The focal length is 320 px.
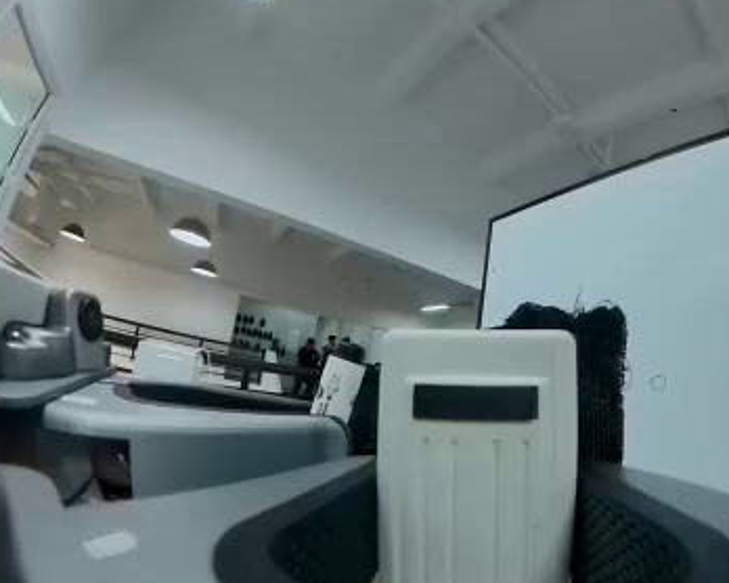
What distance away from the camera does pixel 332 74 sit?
284.8cm

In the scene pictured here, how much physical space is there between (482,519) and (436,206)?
3.887 m

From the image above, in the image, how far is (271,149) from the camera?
334.7 cm

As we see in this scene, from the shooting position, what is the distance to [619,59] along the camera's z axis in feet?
5.527

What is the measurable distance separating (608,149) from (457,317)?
11.835 ft

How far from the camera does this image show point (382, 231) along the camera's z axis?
3633 millimetres

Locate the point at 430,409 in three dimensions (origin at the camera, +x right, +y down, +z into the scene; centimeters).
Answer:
(1.6, 3.2, 8.0)

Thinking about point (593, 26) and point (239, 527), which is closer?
point (239, 527)

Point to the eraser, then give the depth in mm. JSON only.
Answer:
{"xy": [476, 500], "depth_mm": 69}

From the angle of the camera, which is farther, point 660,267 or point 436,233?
point 436,233

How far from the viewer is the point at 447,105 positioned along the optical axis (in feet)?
9.542

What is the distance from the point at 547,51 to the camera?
6.482 ft

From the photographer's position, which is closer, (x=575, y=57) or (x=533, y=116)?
(x=575, y=57)

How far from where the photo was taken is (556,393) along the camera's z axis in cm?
6.9

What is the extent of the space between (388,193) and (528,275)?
3068mm

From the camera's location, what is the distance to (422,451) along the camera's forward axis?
0.254 feet

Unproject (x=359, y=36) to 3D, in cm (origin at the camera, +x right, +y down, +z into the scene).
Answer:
(-19.8, -220.4, 246.0)

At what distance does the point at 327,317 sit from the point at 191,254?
9.552ft
